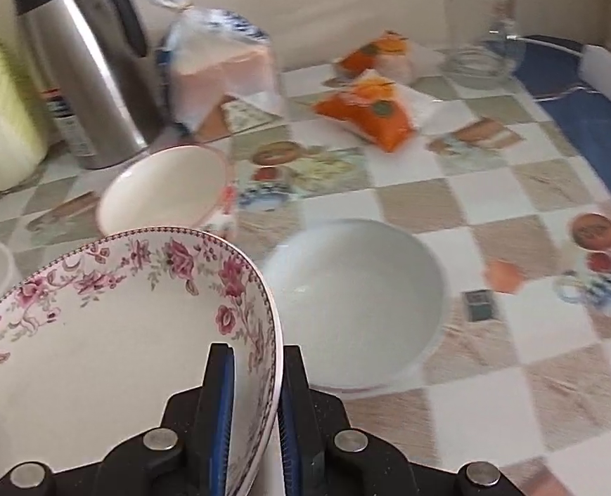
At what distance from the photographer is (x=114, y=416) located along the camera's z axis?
0.486ft

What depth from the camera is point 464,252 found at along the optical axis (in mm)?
313

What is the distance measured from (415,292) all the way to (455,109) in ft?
0.87

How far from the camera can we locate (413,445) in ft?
0.75

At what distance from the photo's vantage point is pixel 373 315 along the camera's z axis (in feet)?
0.88

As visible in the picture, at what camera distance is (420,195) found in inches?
14.08

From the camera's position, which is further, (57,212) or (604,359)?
(57,212)

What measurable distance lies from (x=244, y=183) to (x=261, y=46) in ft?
0.47

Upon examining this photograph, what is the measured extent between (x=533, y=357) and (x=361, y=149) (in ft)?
0.81

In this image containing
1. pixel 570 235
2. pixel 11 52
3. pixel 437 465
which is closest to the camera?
pixel 437 465

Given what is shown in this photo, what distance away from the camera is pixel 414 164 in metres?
0.38

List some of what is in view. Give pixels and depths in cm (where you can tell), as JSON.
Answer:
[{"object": "wide white bowl", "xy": [357, 300], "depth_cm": 27.4}, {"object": "bread bag", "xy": [220, 57], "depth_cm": 38.6}, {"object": "glass jug", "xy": [480, 36]}]

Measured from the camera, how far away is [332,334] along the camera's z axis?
0.870ft

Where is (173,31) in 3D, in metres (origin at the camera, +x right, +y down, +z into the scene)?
(-0.128, -0.219, 0.381)

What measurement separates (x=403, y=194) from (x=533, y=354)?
0.567 ft

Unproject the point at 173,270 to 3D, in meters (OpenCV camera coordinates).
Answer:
(-0.056, 0.010, 0.178)

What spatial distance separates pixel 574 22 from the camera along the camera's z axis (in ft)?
1.67
